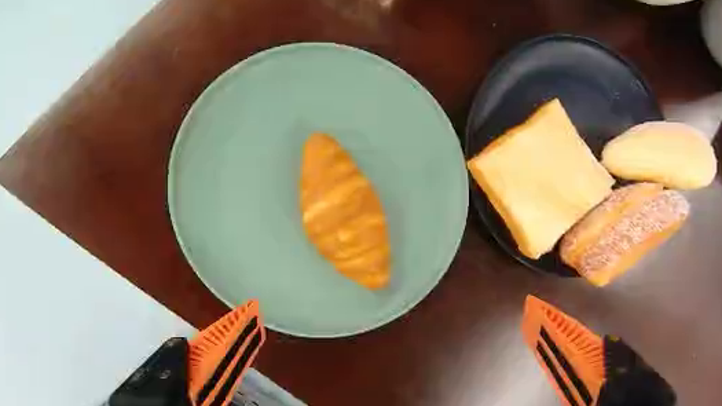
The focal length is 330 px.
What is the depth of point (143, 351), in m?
0.875
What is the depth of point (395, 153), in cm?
30.8
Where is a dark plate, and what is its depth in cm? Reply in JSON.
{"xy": [604, 95], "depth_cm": 36.3}
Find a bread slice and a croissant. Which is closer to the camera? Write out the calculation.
Bread slice: pixel (539, 175), depth: about 30.7 cm
Croissant: pixel (341, 207), depth: about 25.9 cm
Depths: 25.9 < 30.7
Closer to the camera: croissant
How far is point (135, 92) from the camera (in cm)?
26.5
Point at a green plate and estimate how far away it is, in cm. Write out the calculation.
Position in the image: (234, 165)
Edge pixels: (168, 190), (466, 190)
Size in the image = 466 - 168 = 298 px
Real size: about 25.2 cm
Depth = focal length * real size / size in the image = 330 * 25.2 / 298 = 27.9 cm
